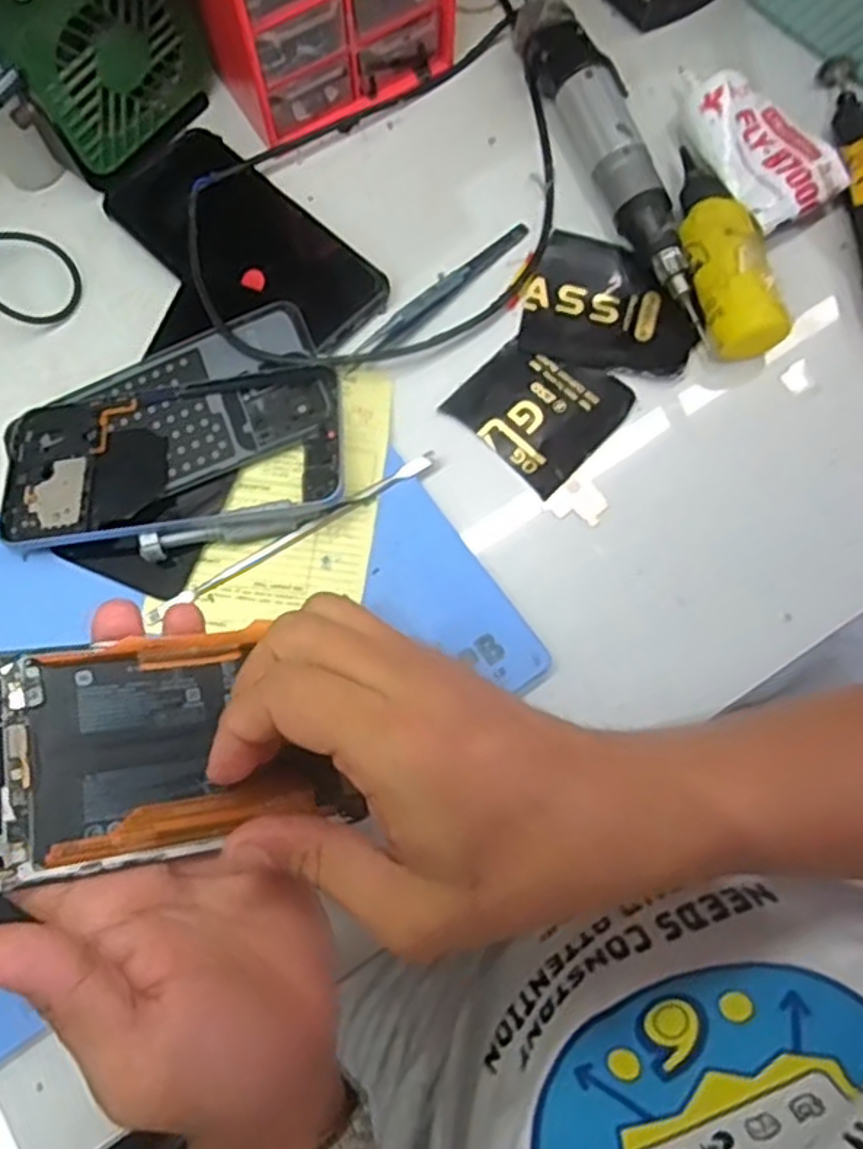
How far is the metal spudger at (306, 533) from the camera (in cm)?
42.2
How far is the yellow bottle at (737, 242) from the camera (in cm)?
44.6
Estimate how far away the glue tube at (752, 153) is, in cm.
46.8
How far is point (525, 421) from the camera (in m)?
0.44
